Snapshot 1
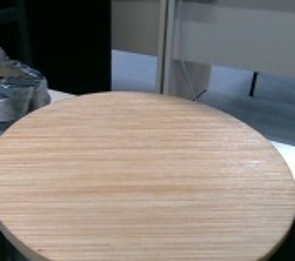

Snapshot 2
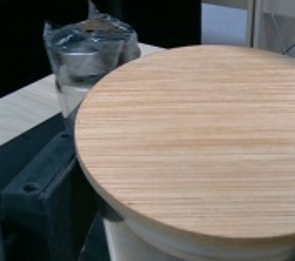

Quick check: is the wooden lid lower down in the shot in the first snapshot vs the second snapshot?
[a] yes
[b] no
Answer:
a
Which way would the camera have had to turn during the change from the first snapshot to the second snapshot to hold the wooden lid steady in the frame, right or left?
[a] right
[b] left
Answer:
a
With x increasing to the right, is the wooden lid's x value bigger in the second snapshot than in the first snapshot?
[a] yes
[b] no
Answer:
a
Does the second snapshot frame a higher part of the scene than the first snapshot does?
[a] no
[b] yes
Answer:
a
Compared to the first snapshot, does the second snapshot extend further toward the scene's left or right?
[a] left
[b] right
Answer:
a
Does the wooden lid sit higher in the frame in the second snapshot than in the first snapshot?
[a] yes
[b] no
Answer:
a
